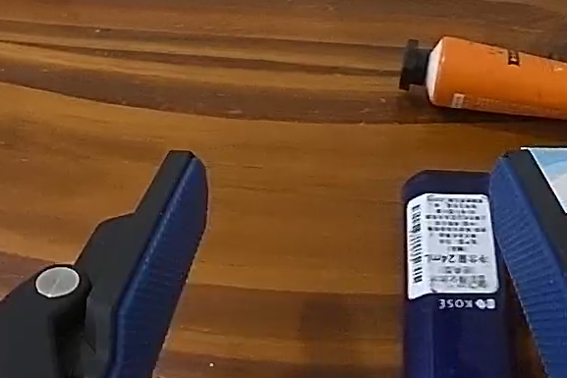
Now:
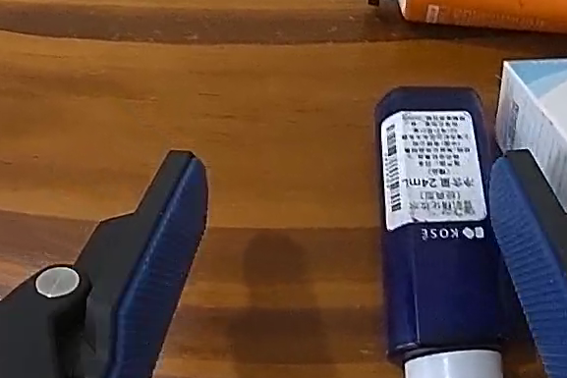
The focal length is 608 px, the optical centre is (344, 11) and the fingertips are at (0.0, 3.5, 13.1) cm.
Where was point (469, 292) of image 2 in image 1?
[478, 354]
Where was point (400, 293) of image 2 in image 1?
[417, 353]
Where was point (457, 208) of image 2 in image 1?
[472, 282]
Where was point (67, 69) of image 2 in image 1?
[112, 133]
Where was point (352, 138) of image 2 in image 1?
[379, 215]
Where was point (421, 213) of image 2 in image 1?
[440, 285]
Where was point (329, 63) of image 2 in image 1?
[360, 143]
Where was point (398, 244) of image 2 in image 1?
[417, 311]
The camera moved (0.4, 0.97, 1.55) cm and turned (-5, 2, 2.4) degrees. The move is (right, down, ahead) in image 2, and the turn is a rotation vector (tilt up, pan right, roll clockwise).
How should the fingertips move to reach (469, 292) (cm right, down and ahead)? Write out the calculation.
Match in image 1: (478, 354)
Lens distortion: too large to triangulate
Depth ≈ 11.3 cm
Right of the camera ≈ 2.6 cm
Down from the camera ≈ 5.7 cm
Offset = (right, down, depth) - fingertips = (2.6, 5.7, 11.3) - (0.0, 3.5, 13.1) = (2.6, 2.2, -1.8) cm
Would closing now pinch that exact spot? maybe
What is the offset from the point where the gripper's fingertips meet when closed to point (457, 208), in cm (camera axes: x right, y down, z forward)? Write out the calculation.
Match in image 1: (472, 282)
Lens distortion: too large to triangulate
Depth ≈ 12.7 cm
Right of the camera ≈ 2.5 cm
Down from the camera ≈ 4.3 cm
Offset = (right, down, depth) - fingertips = (2.5, 4.3, 12.7) - (0.0, 3.5, 13.1) = (2.5, 0.8, -0.4) cm
Would closing now pinch that exact spot? maybe
